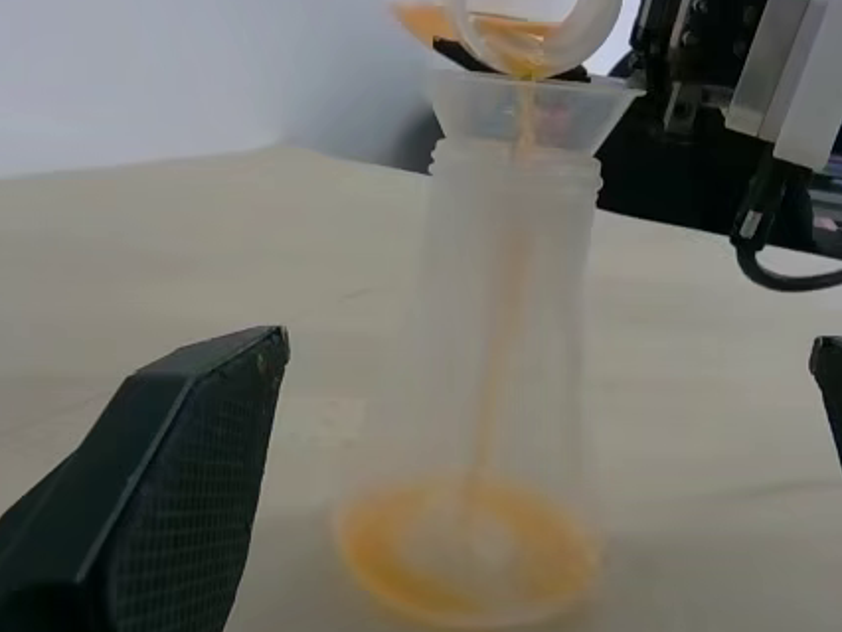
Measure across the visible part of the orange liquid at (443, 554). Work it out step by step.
Physical size ~ 8.5 cm
Opposite edges: (343, 558), (596, 548)
Size in pixels = sqrt((596 - 343)**2 + (558 - 548)**2) = 253 px
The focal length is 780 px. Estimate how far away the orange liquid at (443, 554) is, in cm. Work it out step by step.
Depth = focal length * physical size / size in pixels = 780 * 8.5 / 253 = 26.2 cm
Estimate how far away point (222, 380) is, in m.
0.08
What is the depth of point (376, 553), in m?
0.25
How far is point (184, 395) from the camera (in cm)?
7.2
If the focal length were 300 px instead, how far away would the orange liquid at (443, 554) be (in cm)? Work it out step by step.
Depth = focal length * physical size / size in pixels = 300 * 8.5 / 253 = 10.1 cm
